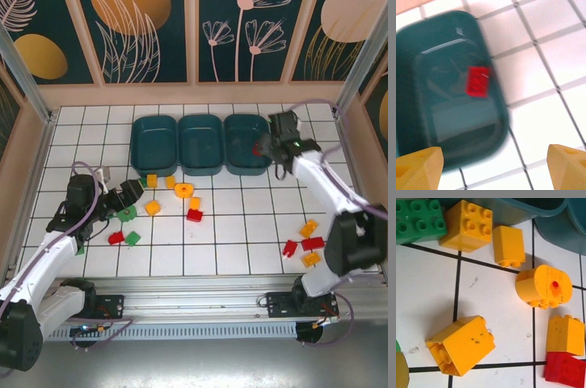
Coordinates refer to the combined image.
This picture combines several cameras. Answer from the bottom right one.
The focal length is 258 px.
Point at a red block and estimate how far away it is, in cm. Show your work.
Position in the image: (565, 370)
Edges: (561, 384), (569, 354)
Size in the image = sqrt((569 - 561)**2 + (384 - 354)**2) = 31 px
Real size ~ 3.3 cm
Depth = focal length * real size / size in the image = 258 * 3.3 / 31 = 27.5 cm
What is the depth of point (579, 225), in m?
0.284
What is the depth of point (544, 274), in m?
0.281
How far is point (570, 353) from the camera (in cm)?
28.5
